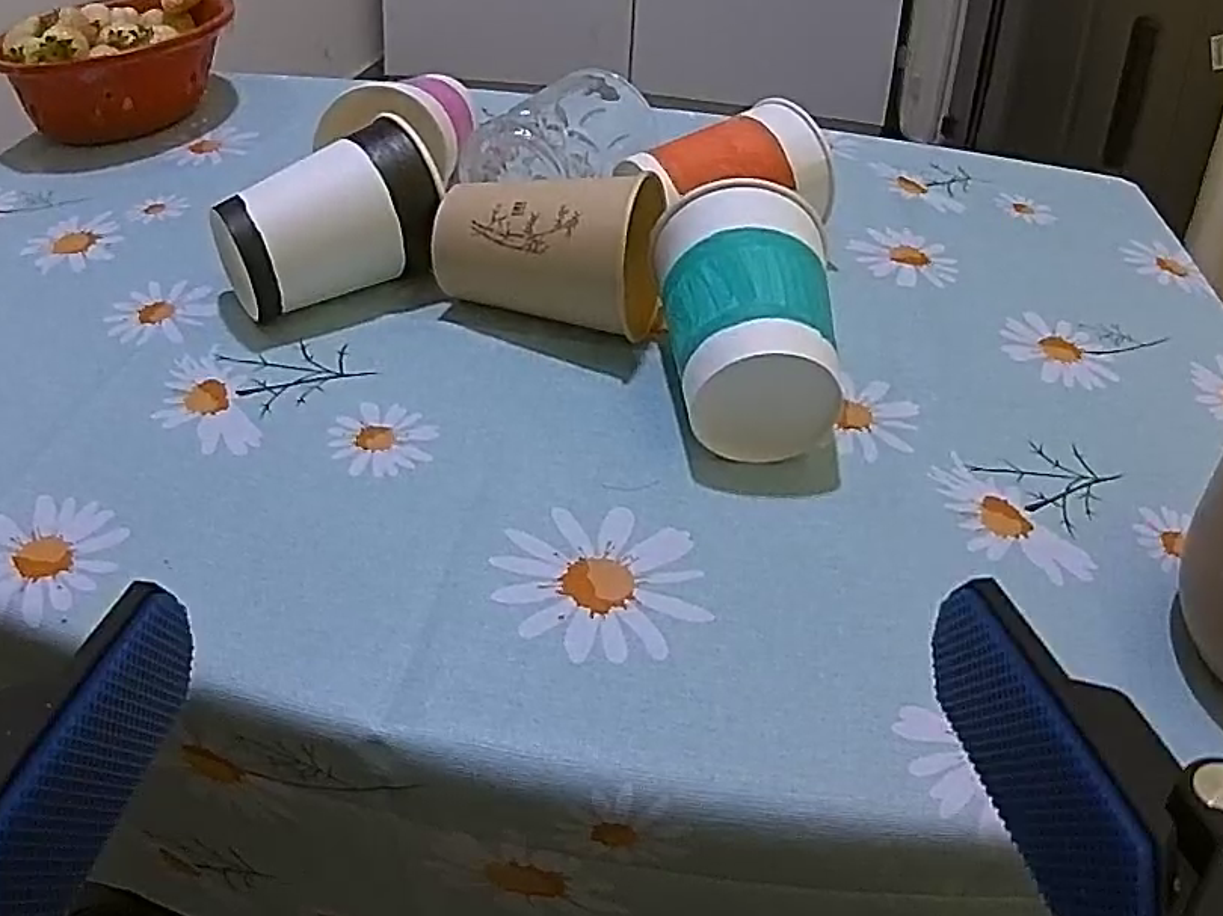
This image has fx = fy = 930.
- Checking: how far is the teal-banded cup at pixel (x=737, y=252) from my camera right now? I need it in millimetres.
- About 330 millimetres.
- Is the breadth of the teal-banded cup at pixel (x=737, y=252) smaller than 32 millimetres? (Y/N)
- N
- How far is the brown cup at pixel (x=562, y=252) located from the teal-banded cup at pixel (x=737, y=252)? I need it in millimetres.
- 70 millimetres or so.
